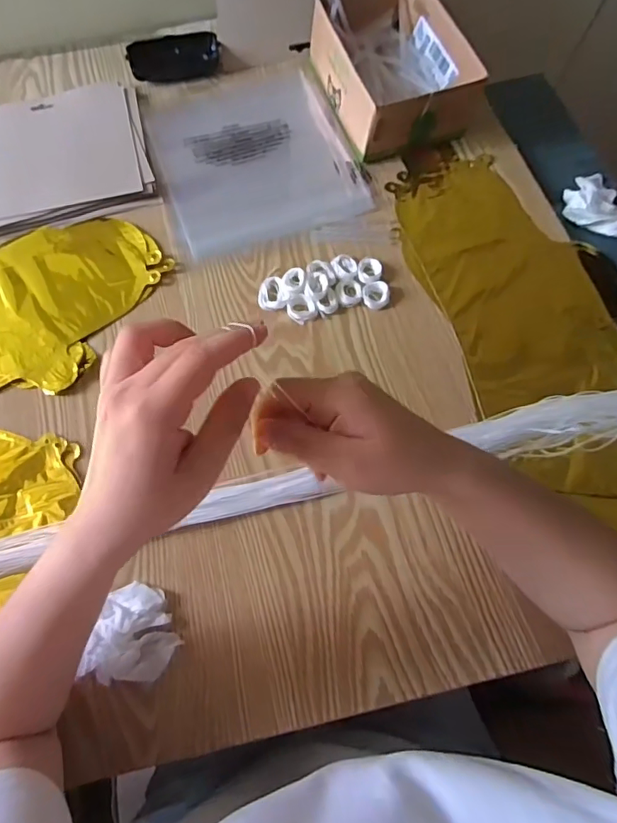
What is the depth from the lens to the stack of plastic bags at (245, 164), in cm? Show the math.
Edges: (165, 192), (343, 135)
Real size across the line of sight ≈ 21.0 cm
Apparent size = √((343 − 165)² + (192 − 135)²) = 187 px
Focal length ≈ 520 px
Distance from the camera = focal length × real size ÷ apparent size = 520 × 21.0 ÷ 187 = 58.4 cm
